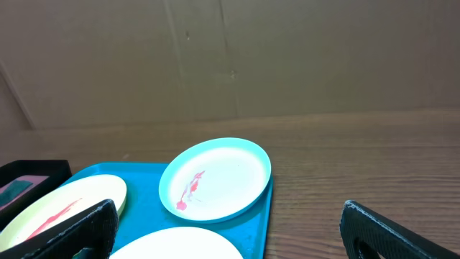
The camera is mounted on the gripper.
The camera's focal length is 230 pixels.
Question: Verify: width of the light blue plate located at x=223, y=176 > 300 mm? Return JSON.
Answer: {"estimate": false}

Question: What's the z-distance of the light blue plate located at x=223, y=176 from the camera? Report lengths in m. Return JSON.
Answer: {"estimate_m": 0.40}

